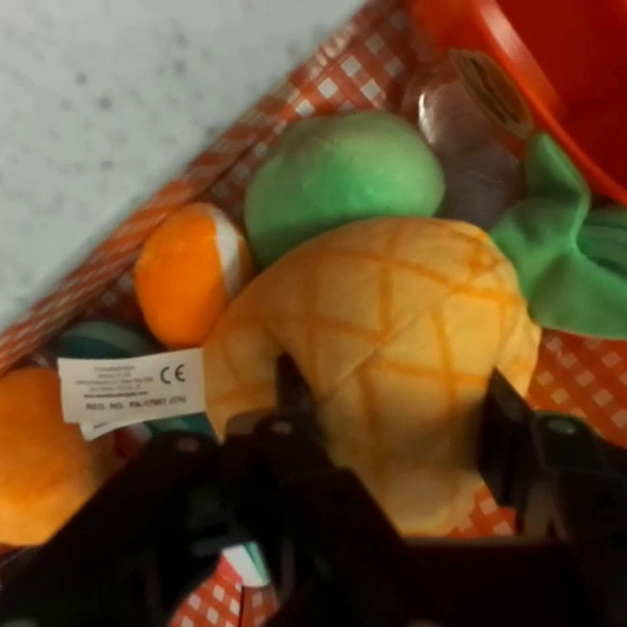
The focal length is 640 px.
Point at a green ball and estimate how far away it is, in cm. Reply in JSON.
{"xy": [350, 171], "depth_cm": 18.2}
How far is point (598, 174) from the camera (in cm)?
16.3
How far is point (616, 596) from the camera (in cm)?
7.5
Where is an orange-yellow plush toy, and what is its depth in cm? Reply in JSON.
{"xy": [33, 468], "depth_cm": 18.9}
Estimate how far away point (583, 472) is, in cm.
10.4
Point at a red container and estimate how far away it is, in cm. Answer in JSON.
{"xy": [575, 72], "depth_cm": 17.4}
